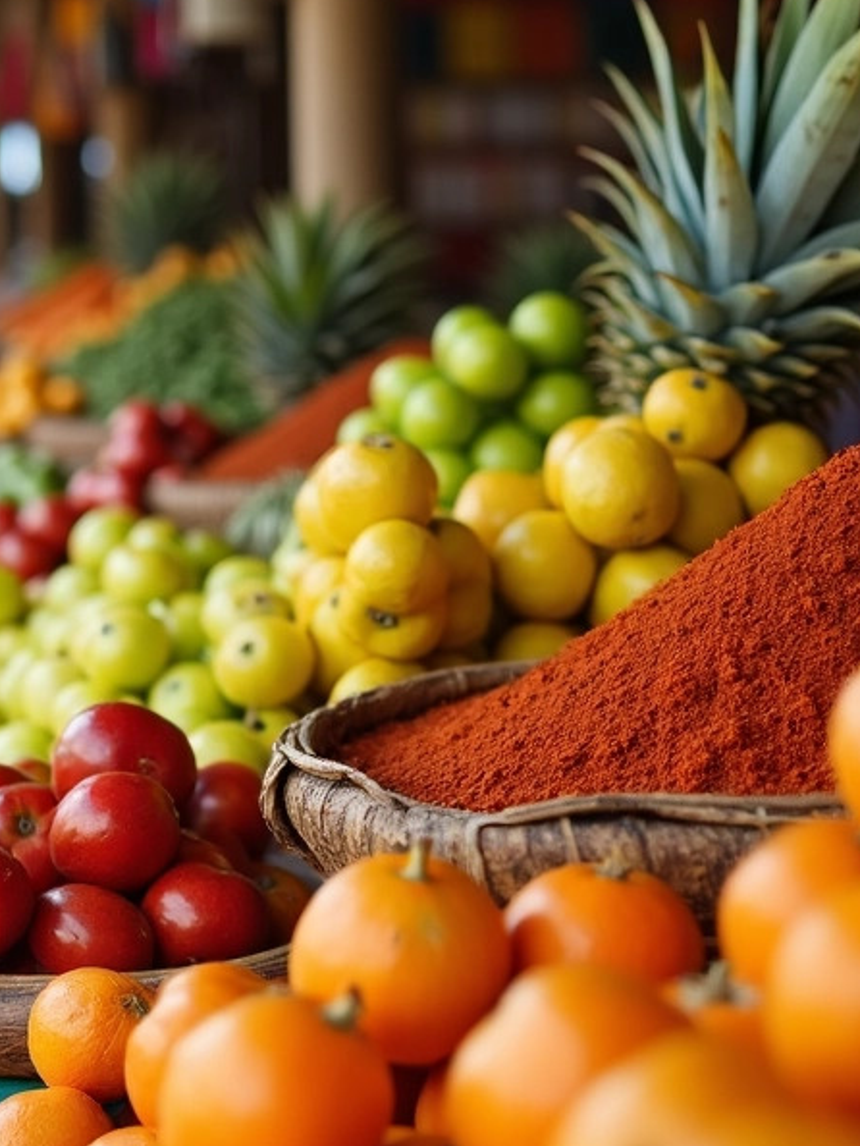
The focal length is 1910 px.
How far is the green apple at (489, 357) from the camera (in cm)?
258.6
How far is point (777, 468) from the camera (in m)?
2.148
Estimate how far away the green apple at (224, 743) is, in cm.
220.9
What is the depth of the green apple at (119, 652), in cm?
246.7
